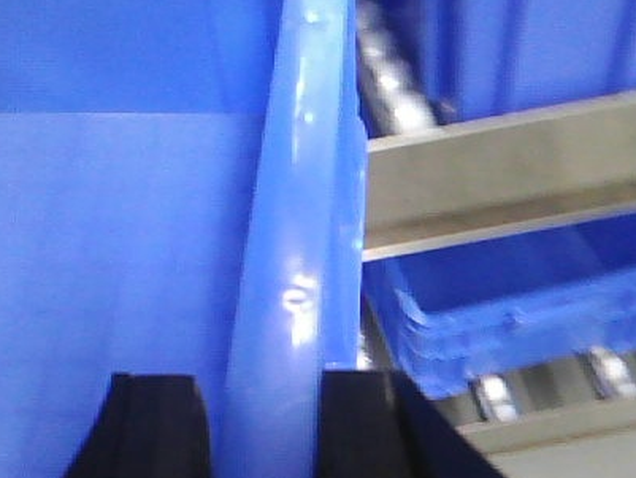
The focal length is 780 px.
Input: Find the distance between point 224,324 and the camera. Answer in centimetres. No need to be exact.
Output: about 31 centimetres
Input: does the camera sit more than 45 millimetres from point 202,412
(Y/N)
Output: Y
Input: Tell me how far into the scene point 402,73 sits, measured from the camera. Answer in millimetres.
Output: about 518 millimetres
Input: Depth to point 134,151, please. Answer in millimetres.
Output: about 359 millimetres
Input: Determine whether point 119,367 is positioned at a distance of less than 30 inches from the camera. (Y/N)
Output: Y
